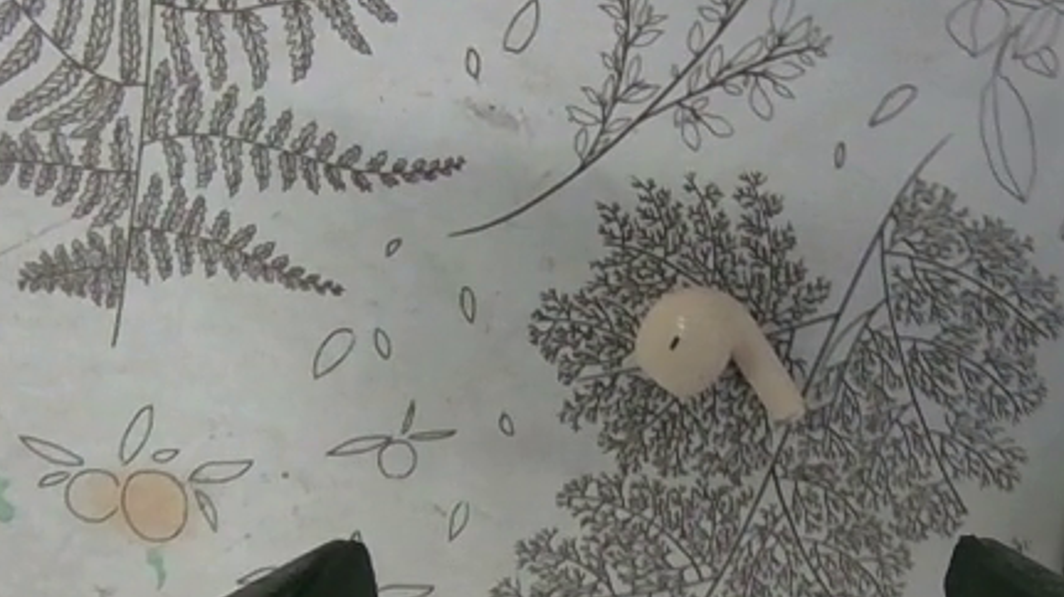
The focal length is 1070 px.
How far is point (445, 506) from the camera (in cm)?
18.5
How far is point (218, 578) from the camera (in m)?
0.18
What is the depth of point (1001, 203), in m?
0.18
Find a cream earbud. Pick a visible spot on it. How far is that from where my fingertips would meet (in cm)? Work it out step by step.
Where the fingertips would meet: at (658, 565), depth ≈ 14.9 cm
Cream earbud: at (702, 334), depth ≈ 17.4 cm
Forward = object depth - fingertip depth = 17.4 - 14.9 = 2.5 cm
Right of the fingertips ≈ 0.7 cm
Down from the fingertips ≈ -3.5 cm
Straight-line distance = sqrt(forward^2 + right^2 + down^2) = sqrt(2.5^2 + 0.7^2 + (-3.5)^2) = 4.4 cm
